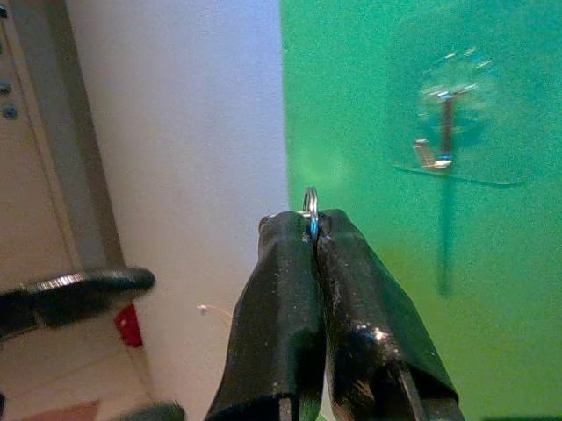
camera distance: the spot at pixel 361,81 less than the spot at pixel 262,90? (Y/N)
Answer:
Y
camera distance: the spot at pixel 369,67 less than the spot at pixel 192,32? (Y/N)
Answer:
Y
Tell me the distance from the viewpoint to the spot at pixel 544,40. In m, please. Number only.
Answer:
0.11
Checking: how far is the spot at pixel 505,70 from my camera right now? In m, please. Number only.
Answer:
0.12
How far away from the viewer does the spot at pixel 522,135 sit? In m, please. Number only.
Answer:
0.12
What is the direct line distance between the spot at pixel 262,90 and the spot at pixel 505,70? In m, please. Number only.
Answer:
0.17
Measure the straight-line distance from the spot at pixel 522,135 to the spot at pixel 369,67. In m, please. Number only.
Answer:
0.07
